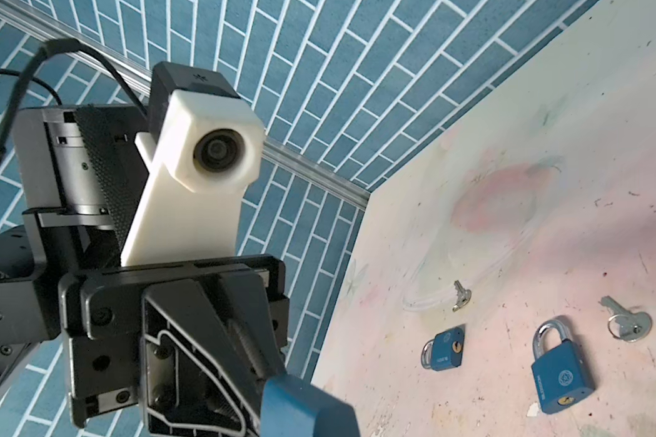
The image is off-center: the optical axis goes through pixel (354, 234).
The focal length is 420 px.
[request] Locate the small key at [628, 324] in 3D relative to the camera. Output x, y, z in cm, where the axes are x right, y down, z forward.
[reply] (16.7, 3.9, 27.3)
[request] Relative to the camera, where is the padlock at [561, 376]? Axes are x right, y down, z forward; units are cm.
[reply] (13.0, 7.4, 28.7)
